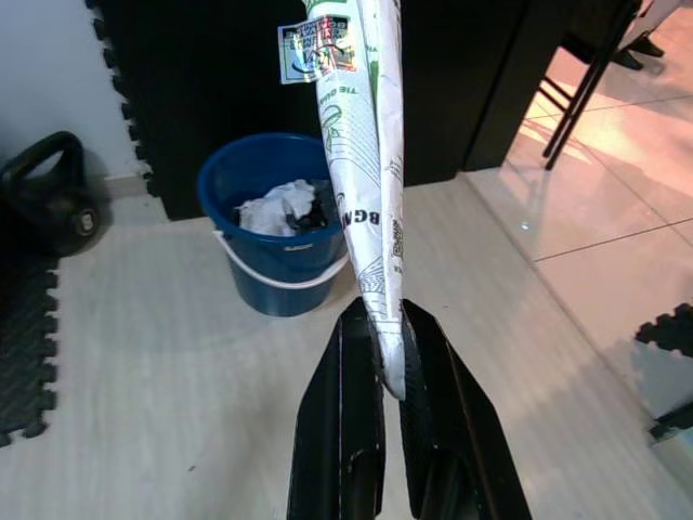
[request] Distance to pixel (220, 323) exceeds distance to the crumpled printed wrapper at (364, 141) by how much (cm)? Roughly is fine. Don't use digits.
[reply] Eighty-four centimetres
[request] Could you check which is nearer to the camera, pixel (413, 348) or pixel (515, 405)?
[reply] Pixel (413, 348)
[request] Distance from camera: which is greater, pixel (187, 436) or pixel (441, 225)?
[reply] Pixel (441, 225)
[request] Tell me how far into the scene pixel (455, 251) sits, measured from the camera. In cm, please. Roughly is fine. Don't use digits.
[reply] One hundred fifteen centimetres
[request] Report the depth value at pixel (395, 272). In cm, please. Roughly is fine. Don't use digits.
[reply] Nine centimetres
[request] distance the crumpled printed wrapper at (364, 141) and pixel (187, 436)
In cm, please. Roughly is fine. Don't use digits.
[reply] Eighty-three centimetres
